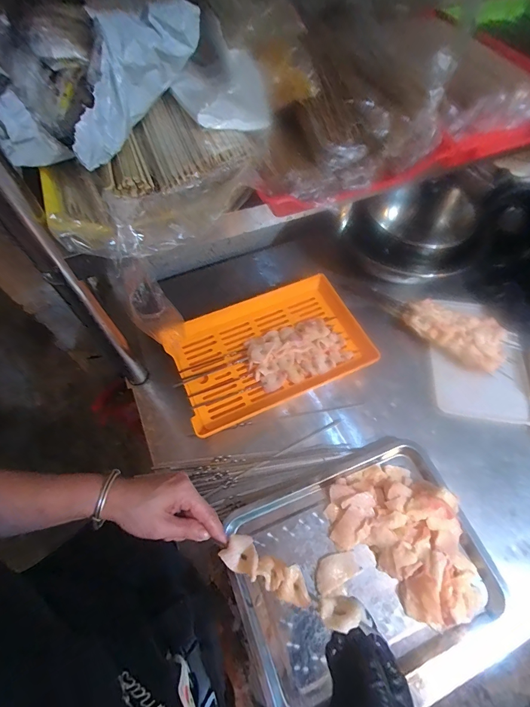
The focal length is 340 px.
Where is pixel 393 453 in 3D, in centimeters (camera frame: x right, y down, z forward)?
(20.8, 16.2, 55.2)

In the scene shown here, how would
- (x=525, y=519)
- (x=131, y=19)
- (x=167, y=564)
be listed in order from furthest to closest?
(x=525, y=519) > (x=167, y=564) > (x=131, y=19)

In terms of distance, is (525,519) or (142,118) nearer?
(142,118)

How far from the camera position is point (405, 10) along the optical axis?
1.766 ft

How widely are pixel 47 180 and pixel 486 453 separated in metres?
0.709

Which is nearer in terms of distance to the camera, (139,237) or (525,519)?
(139,237)

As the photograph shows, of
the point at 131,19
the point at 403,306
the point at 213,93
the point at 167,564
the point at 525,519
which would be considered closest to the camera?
the point at 131,19

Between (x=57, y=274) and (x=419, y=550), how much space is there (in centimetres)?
56.6

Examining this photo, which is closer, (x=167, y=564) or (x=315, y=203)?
(x=315, y=203)

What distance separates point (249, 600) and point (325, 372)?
361 millimetres

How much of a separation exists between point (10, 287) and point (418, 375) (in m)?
0.811

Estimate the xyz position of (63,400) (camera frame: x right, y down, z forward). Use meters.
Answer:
(-0.728, 0.170, 1.235)

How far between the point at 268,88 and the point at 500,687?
5.219ft

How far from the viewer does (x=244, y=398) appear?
0.590m

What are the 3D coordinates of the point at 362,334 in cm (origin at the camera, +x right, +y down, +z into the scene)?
(18.4, -3.7, 64.6)

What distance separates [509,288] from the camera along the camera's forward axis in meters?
0.689

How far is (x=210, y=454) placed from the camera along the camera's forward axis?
0.560m

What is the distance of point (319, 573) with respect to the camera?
0.483 metres

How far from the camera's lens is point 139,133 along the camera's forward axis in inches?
13.46

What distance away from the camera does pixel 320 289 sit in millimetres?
690

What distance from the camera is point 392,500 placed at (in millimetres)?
504

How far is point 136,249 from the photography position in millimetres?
339

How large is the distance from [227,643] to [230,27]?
70.3 cm
